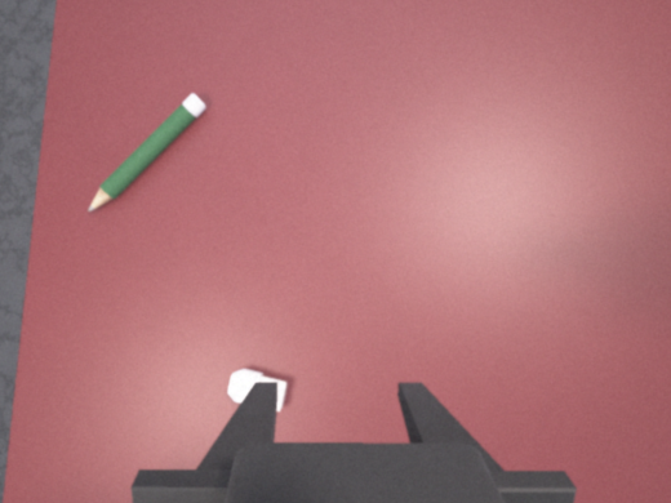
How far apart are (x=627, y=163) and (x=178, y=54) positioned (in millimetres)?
333

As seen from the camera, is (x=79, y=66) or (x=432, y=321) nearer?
(x=432, y=321)

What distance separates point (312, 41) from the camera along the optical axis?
0.378 meters

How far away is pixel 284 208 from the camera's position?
1.200 ft

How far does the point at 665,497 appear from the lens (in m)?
0.326

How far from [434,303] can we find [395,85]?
6.28 inches

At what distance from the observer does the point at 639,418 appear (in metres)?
0.333

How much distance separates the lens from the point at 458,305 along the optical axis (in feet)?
1.145

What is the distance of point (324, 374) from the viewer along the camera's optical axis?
35.0cm

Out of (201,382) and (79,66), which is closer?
(201,382)

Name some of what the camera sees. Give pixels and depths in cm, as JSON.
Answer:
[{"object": "plug", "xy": [247, 379], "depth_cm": 34.1}, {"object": "marker", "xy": [149, 151], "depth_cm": 36.4}]

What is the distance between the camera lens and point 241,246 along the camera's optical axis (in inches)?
14.36

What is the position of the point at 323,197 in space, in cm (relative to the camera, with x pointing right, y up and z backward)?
(-0.9, 3.9, -36.4)

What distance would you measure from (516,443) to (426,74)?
0.262m

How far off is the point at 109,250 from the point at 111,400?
0.110m

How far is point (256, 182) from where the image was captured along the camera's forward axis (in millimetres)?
369

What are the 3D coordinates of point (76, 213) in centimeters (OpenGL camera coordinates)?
(-19.8, 2.9, -37.7)
